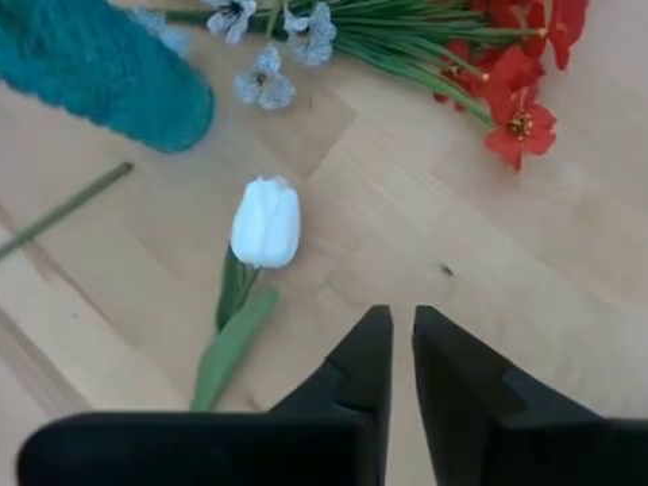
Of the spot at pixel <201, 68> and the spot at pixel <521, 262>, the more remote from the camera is the spot at pixel <201, 68>.
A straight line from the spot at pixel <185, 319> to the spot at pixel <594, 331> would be 22.1 centimeters long.
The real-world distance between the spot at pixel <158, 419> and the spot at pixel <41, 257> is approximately 30.1 centimeters.
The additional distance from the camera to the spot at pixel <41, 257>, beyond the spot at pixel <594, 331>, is 8.6 centimeters.
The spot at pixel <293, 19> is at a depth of 22.2 centimeters.
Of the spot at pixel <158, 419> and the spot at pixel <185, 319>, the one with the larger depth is the spot at pixel <185, 319>.
